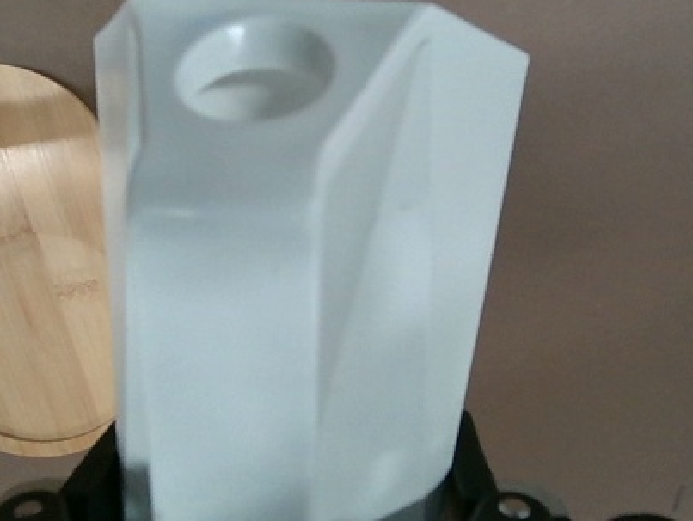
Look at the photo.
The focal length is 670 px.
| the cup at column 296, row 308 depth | 3.8in |
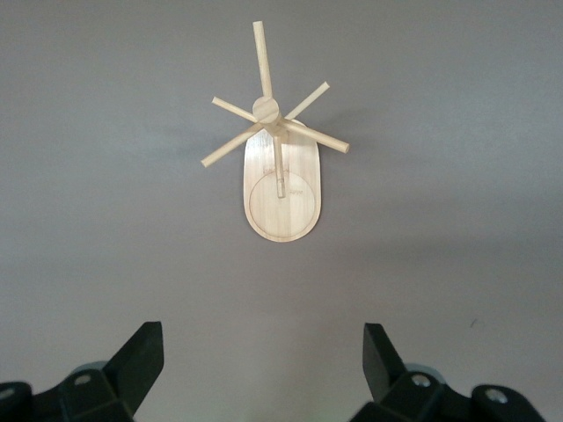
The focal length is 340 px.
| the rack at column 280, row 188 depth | 17.0in |
